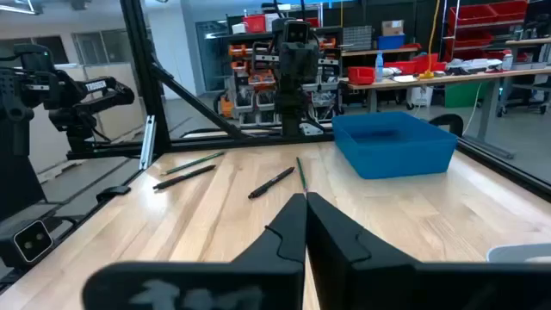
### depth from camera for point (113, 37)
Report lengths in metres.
Around 4.44 metres

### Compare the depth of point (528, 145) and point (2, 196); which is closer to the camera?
Point (2, 196)

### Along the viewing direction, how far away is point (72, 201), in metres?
Around 2.40 metres

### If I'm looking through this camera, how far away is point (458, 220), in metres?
Around 0.38 metres

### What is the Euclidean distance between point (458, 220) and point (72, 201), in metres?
Around 2.88 metres

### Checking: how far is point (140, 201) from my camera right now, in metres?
Around 0.51 metres

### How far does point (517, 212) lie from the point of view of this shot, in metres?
Around 0.39 metres

